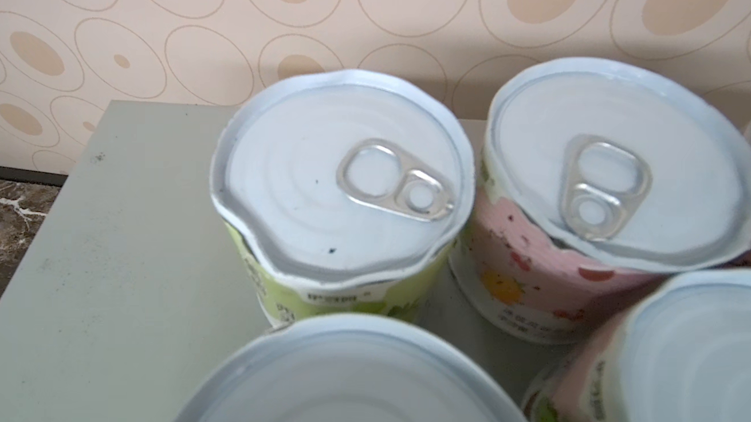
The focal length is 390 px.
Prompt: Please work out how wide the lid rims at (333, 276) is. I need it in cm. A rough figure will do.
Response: 7 centimetres.

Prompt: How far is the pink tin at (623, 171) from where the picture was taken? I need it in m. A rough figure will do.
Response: 0.11 metres.

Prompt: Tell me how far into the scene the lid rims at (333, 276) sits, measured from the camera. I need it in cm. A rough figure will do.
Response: 9 centimetres.

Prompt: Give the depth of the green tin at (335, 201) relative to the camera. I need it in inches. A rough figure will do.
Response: 4 inches.

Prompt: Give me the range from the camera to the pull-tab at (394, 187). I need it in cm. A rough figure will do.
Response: 10 centimetres.

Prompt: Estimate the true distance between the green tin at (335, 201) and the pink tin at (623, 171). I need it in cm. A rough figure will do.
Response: 8 centimetres.

